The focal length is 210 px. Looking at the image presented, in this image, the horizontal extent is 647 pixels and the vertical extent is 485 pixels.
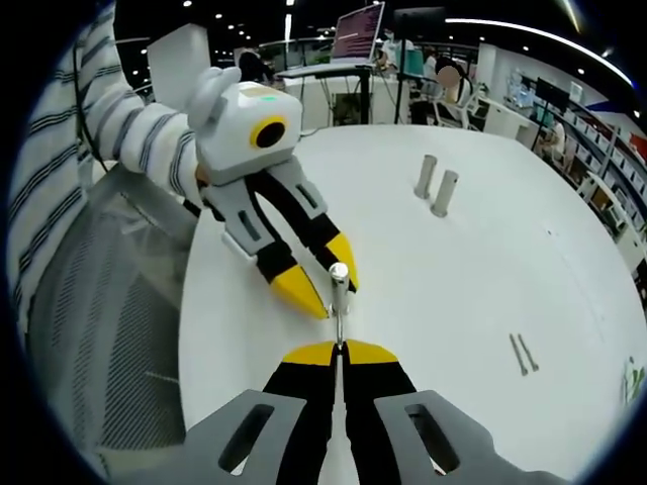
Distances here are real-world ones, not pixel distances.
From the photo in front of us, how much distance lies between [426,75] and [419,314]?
1.917 m

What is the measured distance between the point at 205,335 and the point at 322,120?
203.2 cm

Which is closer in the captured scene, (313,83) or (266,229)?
(266,229)

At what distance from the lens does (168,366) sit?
15.1cm

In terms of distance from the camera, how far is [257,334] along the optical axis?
174 millimetres

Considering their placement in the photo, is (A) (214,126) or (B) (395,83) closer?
(A) (214,126)

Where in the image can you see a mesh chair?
(112, 334)

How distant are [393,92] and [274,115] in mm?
2038

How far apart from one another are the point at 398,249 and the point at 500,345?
0.524 ft

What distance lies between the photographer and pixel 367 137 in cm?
45.4

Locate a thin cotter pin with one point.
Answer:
(341,325)

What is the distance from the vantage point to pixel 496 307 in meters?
0.177

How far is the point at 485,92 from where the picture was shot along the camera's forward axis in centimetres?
236.8

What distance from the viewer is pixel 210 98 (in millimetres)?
92

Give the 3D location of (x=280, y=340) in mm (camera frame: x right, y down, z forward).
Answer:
(-47, 82, 171)

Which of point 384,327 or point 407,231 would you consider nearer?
point 384,327

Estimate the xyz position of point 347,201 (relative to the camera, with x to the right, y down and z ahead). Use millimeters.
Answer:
(19, -62, 292)

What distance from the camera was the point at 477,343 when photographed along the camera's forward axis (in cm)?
15.7

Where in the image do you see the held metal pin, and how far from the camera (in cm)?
(341,282), 14.2 cm

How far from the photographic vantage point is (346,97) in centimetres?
170.0
